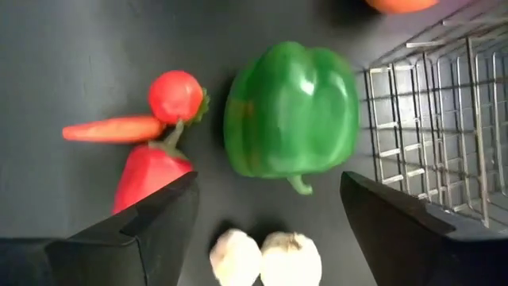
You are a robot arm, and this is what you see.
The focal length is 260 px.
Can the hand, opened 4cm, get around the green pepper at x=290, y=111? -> No.
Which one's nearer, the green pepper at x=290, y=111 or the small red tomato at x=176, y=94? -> green pepper
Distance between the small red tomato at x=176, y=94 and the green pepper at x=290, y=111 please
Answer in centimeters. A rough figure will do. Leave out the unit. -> 7
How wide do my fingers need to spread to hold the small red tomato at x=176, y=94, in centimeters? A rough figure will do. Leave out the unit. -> 3
